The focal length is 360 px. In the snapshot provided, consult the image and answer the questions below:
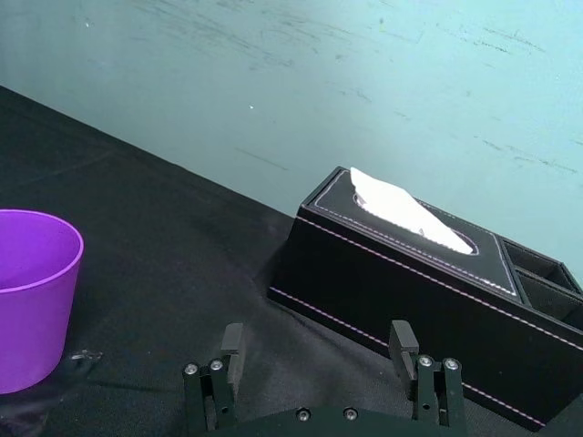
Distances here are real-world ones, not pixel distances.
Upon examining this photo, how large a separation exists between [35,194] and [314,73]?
46.7cm

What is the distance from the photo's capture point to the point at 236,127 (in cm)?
71.4

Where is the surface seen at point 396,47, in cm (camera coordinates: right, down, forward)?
(16.1, -28.1, 56.6)

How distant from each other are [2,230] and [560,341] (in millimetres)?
352

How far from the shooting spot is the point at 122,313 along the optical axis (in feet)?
0.831

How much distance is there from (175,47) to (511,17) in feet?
1.889

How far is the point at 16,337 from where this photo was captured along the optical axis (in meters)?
0.165

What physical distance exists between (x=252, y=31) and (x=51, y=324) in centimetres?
60.6

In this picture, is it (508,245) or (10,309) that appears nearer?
(10,309)

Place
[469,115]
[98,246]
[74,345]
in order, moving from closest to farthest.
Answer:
[74,345]
[98,246]
[469,115]

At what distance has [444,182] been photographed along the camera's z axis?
615 millimetres

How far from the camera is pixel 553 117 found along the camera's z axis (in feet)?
1.730

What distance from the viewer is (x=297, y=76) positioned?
2.089 feet

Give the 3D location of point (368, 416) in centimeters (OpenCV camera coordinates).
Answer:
(2.4, 6.2, 11.5)

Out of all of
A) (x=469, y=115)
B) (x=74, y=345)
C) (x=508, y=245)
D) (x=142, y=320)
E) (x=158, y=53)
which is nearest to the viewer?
(x=74, y=345)

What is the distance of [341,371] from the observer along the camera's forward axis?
26.8cm

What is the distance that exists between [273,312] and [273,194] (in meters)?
0.463

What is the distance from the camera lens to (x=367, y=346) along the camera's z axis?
0.975 feet

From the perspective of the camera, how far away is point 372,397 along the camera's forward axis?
0.842 feet

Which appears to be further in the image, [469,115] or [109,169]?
[469,115]

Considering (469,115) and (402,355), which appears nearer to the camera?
(402,355)

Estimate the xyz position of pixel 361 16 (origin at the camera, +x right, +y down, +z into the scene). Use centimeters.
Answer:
(10.5, -33.2, 56.8)

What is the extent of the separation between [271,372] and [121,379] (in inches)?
3.76
